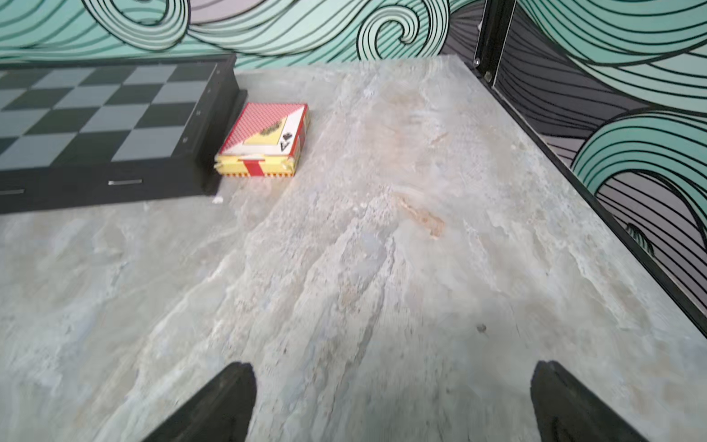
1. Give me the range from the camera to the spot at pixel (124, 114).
It's 0.279 metres away.
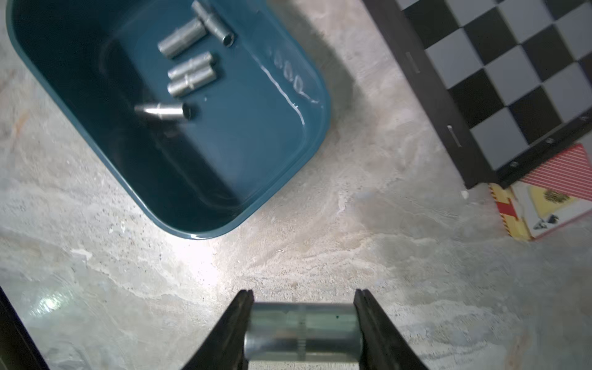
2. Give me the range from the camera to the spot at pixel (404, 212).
It's 0.222 metres away.
